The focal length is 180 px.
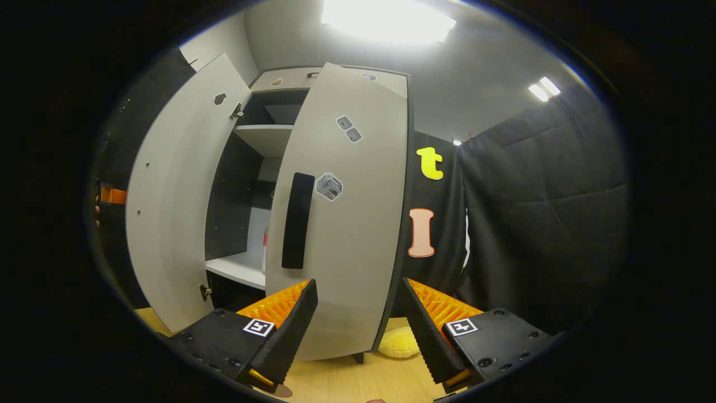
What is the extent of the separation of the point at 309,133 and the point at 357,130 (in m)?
0.103

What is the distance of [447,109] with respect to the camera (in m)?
1.215

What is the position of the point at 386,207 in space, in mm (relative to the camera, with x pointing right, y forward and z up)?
(58, 358, -4)

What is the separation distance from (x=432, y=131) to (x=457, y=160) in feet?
1.061

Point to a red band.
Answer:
[265,239]

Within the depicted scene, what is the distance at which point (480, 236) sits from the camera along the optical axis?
2.651 feet

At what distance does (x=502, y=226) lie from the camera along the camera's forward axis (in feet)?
2.210

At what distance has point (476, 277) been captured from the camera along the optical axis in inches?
29.81

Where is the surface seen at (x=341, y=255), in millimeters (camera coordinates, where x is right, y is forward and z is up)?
(-31, 325, -107)

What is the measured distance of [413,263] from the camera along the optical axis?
2.894 feet

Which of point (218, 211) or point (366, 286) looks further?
point (218, 211)

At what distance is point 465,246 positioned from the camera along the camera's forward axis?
91.7 cm

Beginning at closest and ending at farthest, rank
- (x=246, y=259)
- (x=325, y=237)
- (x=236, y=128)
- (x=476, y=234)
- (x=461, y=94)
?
1. (x=325, y=237)
2. (x=236, y=128)
3. (x=246, y=259)
4. (x=476, y=234)
5. (x=461, y=94)

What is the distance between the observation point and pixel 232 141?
41.6cm

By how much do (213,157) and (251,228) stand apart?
1.183ft

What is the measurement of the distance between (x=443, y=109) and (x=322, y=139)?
1456 mm

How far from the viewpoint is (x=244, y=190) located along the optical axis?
1.780 feet

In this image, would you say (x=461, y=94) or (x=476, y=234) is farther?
(x=461, y=94)
